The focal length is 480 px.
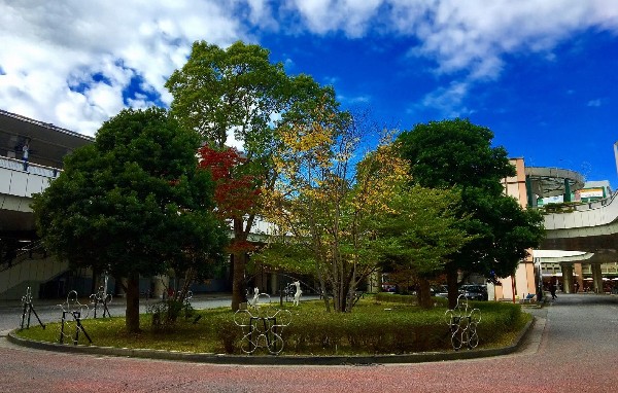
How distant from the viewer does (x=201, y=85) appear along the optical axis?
72.3 feet

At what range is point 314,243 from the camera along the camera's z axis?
599 inches

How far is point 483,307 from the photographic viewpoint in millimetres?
18938

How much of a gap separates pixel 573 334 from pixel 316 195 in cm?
950

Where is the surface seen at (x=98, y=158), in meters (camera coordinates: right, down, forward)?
(-5.91, -1.05, 13.48)

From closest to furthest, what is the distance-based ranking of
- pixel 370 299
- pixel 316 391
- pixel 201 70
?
pixel 316 391 < pixel 201 70 < pixel 370 299

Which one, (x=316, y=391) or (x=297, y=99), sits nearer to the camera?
(x=316, y=391)

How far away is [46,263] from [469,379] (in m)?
32.8

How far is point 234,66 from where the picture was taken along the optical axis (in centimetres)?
2188

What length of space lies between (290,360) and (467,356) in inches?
158

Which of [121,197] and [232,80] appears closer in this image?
[121,197]

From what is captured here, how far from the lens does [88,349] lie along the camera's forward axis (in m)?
11.5

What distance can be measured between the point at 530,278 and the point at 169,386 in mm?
40780

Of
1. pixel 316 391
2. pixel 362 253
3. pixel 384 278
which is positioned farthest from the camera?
pixel 384 278

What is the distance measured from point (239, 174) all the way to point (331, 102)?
20.4 ft

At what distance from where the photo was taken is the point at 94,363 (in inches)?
385

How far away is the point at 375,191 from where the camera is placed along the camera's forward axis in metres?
14.2

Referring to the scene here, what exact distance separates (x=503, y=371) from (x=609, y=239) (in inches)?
1342

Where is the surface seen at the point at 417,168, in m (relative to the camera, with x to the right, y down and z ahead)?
(4.66, -1.22, 20.62)

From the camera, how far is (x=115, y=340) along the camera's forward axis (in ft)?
42.5

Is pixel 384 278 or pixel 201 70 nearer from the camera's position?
pixel 201 70

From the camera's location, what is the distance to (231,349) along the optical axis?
10.9 metres

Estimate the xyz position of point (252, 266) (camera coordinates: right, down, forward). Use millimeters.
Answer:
(-2676, 3363, 22906)
